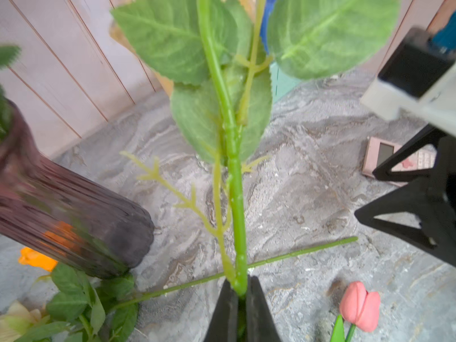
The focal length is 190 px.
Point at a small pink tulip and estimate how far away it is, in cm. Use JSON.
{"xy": [360, 303], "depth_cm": 21.5}
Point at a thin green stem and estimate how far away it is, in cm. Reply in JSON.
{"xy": [235, 198], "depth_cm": 7.3}
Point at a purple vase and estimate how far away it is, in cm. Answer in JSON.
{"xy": [33, 201], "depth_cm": 15.0}
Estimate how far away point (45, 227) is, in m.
0.162
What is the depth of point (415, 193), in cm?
14.1
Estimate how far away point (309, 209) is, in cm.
30.5
